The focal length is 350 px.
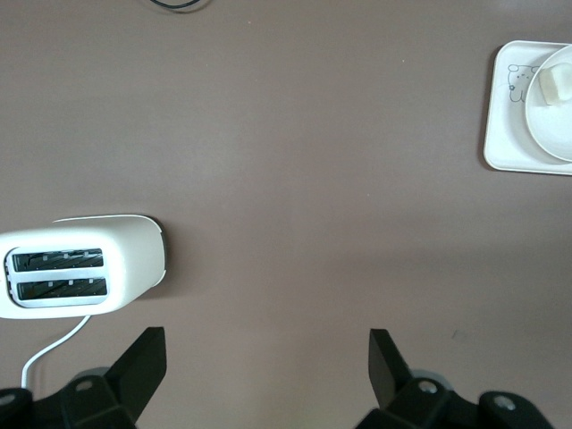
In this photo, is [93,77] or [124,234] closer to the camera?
[124,234]

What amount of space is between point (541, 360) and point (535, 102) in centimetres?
48.3

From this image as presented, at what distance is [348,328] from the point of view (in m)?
0.653

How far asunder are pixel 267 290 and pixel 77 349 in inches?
15.16

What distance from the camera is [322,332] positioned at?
0.654 meters

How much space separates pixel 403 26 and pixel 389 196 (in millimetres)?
295

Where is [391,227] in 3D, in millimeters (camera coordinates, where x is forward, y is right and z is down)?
(633, 187, 17)

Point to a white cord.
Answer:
(54, 344)

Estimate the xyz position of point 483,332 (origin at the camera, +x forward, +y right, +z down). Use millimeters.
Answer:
(653, 371, 216)

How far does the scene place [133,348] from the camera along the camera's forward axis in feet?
0.425

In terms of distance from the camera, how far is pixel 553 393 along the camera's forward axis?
66.6cm

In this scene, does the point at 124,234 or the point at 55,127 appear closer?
the point at 124,234

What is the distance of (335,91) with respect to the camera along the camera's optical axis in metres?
0.608

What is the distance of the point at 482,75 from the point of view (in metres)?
0.604

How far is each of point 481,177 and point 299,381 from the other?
509mm

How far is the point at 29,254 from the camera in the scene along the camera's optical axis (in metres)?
0.504

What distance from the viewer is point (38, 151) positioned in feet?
2.030
